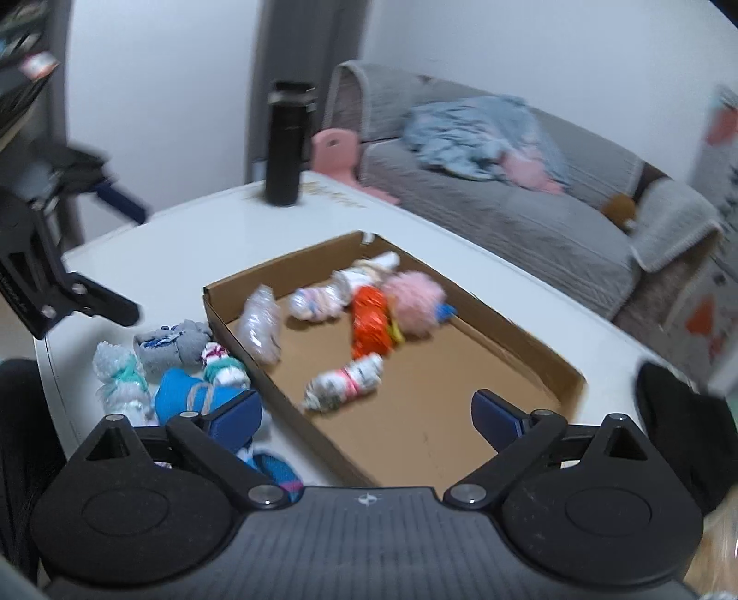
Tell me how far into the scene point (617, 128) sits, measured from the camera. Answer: 1158 millimeters
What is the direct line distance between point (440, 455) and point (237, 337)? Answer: 199 millimeters
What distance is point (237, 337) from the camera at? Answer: 281 millimeters
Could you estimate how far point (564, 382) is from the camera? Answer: 311 millimeters
